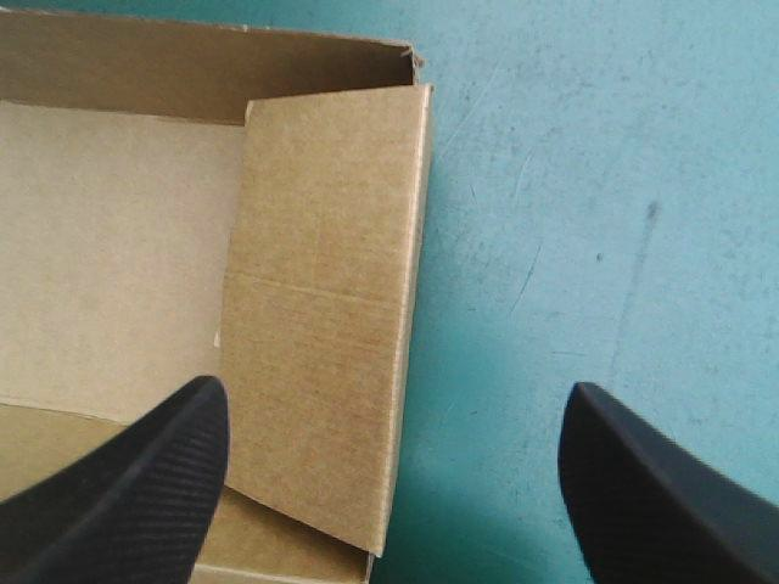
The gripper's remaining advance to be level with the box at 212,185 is 24 centimeters.
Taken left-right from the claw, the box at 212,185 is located 10 centimeters left.
